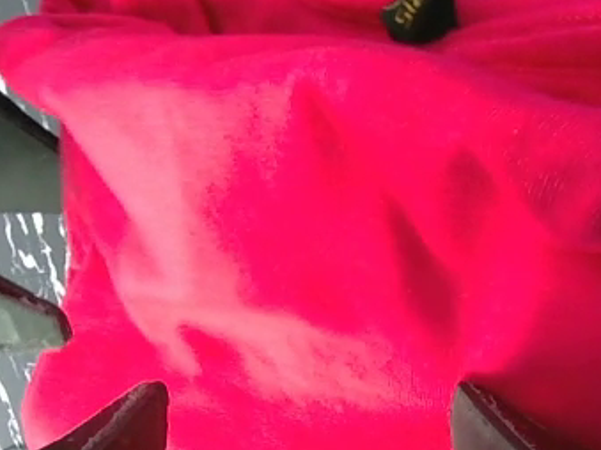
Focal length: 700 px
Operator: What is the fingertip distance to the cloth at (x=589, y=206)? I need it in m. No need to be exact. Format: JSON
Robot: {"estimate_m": 0.07}
